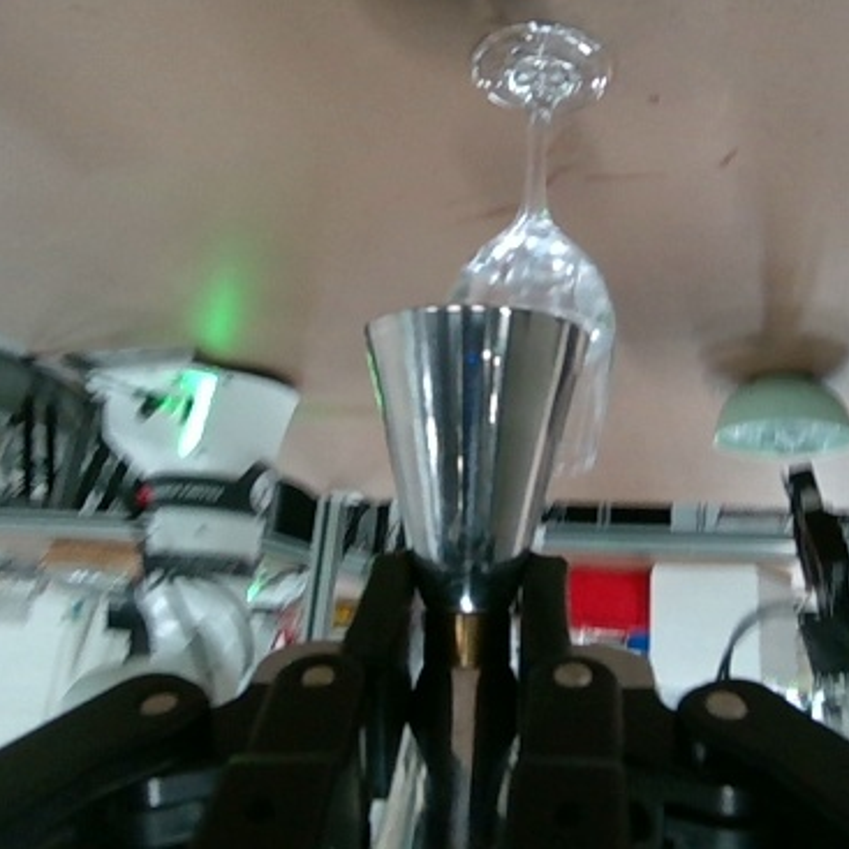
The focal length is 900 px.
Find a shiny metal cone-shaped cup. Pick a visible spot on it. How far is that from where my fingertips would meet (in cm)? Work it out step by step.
Where the fingertips would meet: pixel (466, 642), depth ≈ 16.4 cm
Shiny metal cone-shaped cup: pixel (473, 380), depth ≈ 15.7 cm
Ahead = object depth - fingertip depth = 15.7 - 16.4 = -0.7 cm
Right of the fingertips ≈ 0.2 cm
Down from the fingertips ≈ -4.9 cm
Distance = √(ahead² + right² + down²) = √((-0.7)² + 0.2² + (-4.9)²) = 5.0 cm
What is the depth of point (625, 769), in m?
0.098
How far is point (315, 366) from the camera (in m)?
0.921
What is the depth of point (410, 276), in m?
0.691
